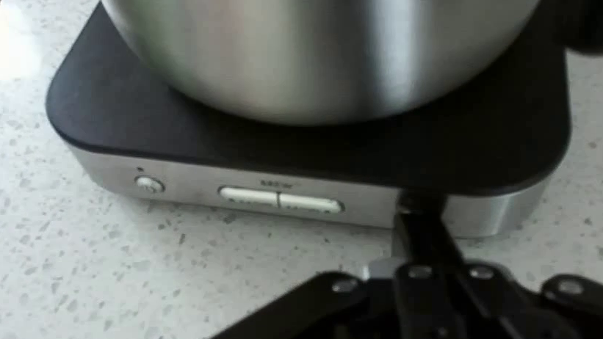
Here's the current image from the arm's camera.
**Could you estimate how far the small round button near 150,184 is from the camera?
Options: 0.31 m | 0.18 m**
0.18 m

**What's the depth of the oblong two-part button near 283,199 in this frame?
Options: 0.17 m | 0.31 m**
0.17 m

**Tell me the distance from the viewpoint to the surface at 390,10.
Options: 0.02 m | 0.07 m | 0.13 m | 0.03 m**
0.13 m

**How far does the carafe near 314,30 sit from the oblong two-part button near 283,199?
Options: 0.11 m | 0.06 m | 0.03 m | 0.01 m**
0.06 m

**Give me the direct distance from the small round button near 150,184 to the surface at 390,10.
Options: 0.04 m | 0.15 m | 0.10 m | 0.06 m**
0.10 m

